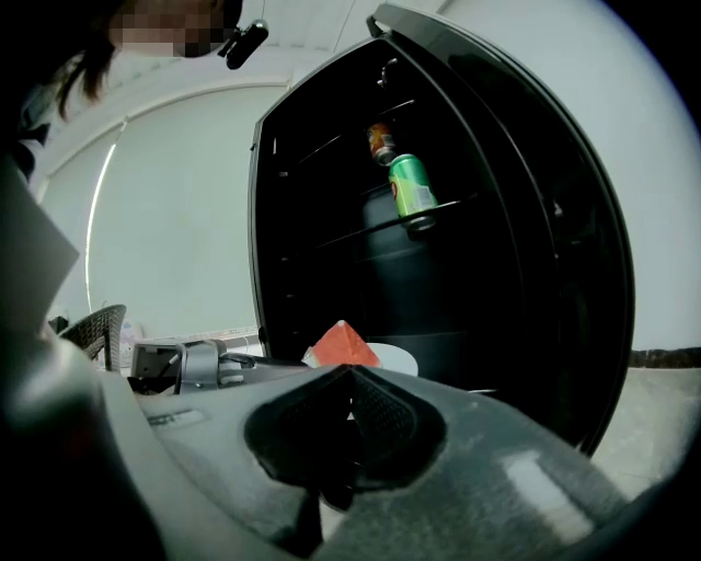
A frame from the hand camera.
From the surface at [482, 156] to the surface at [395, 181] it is 151mm.
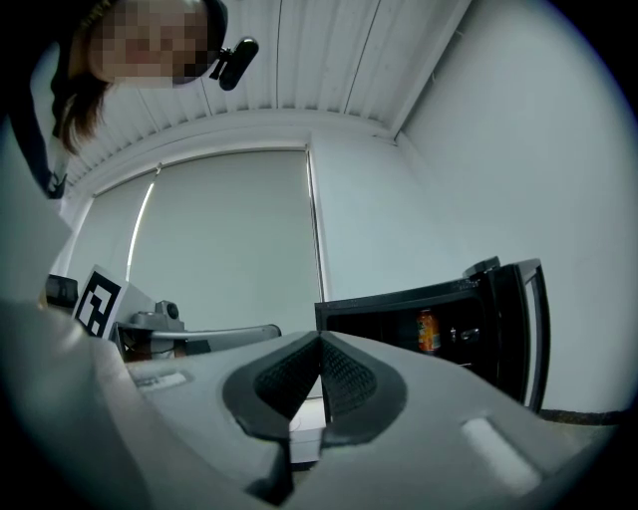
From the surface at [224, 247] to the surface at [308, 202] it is 691mm.
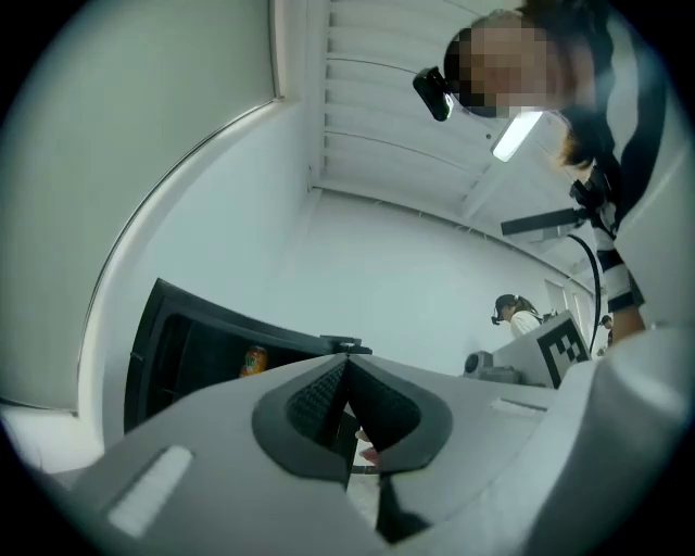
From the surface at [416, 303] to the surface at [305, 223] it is 1334mm.
